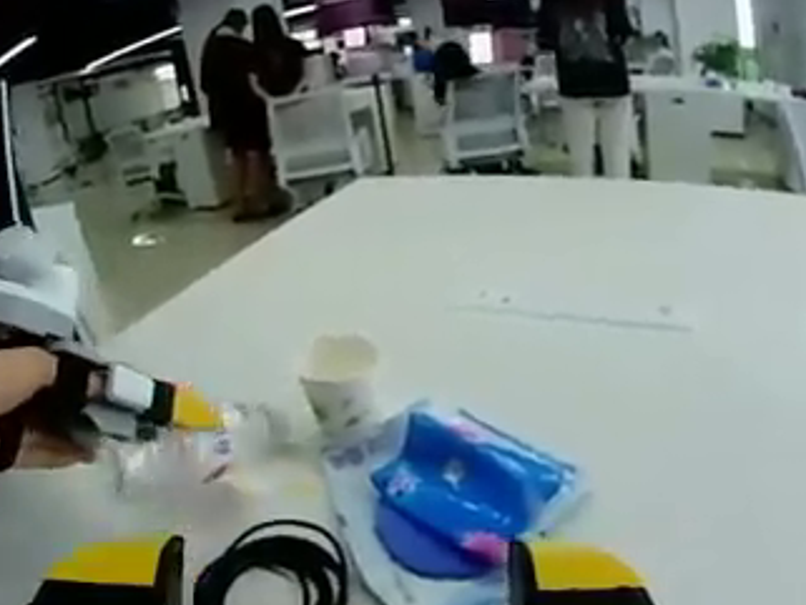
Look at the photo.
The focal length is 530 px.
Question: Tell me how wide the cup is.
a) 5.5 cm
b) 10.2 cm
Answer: a

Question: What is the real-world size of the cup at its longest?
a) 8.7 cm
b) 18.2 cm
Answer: a

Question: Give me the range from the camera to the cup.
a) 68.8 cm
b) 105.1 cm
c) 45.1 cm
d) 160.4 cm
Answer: c

